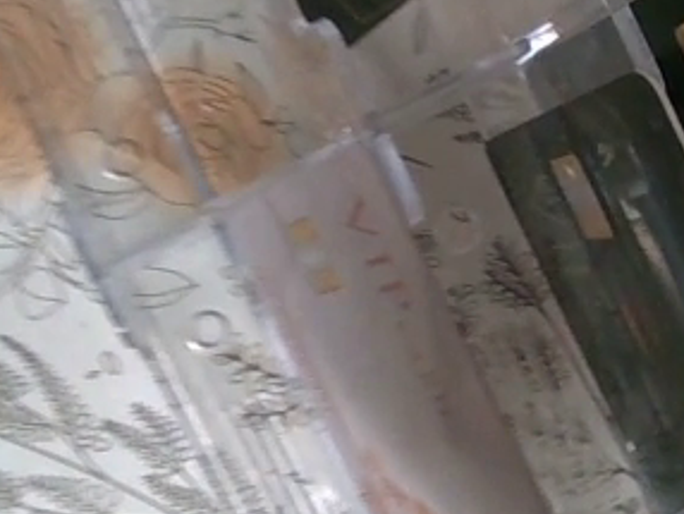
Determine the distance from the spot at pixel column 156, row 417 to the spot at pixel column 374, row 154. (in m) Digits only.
0.066
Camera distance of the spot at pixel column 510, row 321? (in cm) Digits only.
18.3
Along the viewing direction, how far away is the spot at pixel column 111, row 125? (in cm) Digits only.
18.3
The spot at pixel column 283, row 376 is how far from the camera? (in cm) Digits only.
18.5
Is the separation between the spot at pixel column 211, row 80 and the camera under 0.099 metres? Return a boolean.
False
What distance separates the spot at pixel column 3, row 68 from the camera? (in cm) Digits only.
18.3
